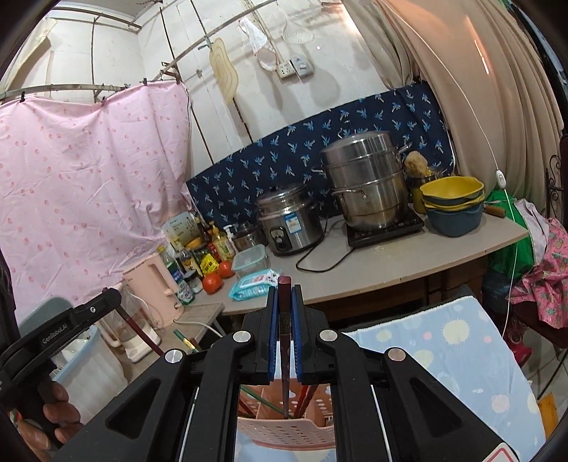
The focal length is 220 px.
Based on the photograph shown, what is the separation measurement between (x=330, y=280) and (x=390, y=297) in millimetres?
229

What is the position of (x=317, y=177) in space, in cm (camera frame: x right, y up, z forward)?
(15.7, 30.1, 104.5)

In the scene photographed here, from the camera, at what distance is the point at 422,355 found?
306mm

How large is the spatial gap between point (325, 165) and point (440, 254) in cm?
48.3

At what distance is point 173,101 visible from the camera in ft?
3.252

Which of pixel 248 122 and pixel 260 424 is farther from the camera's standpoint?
pixel 248 122

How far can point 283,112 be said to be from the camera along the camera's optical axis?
104.2 centimetres

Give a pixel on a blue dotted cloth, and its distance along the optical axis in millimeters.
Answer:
(462, 341), 280 millimeters

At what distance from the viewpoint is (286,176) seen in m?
1.073

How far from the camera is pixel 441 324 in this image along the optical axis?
34.6cm

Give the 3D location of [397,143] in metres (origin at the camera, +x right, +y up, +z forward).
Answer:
(0.530, 0.452, 0.880)

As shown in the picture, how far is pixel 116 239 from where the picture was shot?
28.32 inches

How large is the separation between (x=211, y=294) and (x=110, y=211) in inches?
22.45

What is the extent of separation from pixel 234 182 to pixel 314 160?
44.8 cm

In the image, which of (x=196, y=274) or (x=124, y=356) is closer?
(x=124, y=356)

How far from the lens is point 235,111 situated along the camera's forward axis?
3.561 feet

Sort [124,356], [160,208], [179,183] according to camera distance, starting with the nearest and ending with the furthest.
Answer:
[124,356], [160,208], [179,183]

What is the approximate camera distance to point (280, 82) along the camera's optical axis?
975 millimetres
